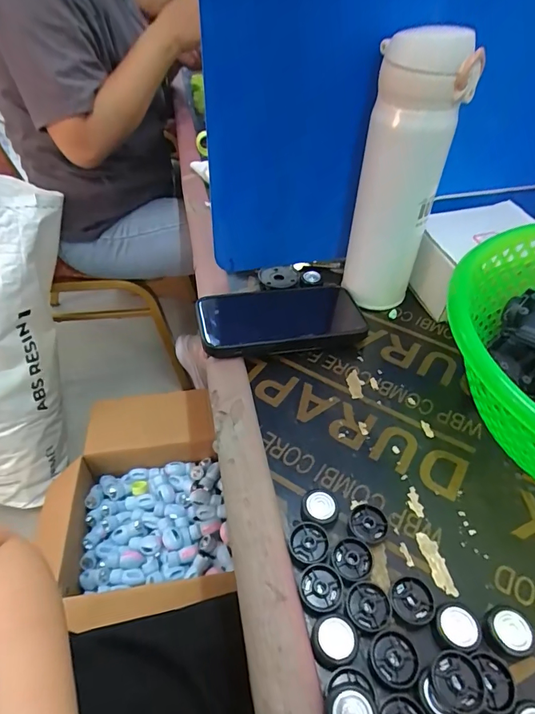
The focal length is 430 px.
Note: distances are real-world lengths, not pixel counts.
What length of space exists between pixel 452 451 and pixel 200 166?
0.508 meters

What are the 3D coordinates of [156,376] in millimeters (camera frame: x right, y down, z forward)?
(-326, 58, 1257)

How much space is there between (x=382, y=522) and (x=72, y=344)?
1.048 m

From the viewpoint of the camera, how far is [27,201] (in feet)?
2.404

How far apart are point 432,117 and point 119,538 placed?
2.890ft

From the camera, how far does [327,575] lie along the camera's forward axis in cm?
24.4

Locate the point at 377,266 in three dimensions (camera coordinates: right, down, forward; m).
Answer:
(0.105, -0.086, 0.408)

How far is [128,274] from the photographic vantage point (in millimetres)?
947

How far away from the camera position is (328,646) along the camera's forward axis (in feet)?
0.723

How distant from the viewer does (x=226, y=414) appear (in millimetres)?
322

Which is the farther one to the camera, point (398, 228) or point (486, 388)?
point (398, 228)

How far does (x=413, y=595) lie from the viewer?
0.238 m

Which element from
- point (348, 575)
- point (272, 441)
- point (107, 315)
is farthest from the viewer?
point (107, 315)

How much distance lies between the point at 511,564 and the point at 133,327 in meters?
1.000

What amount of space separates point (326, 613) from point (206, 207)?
17.76 inches

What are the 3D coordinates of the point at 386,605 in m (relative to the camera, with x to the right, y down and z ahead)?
(0.065, 0.137, 0.235)

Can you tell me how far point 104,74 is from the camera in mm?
669

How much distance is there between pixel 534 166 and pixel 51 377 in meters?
0.922

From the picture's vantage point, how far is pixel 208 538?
0.859 metres

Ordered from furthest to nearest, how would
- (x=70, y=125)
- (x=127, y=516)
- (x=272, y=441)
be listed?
(x=127, y=516) > (x=70, y=125) > (x=272, y=441)

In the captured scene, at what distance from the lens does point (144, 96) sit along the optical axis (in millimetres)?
753

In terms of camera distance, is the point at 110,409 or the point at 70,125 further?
the point at 110,409

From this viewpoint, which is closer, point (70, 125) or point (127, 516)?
point (70, 125)
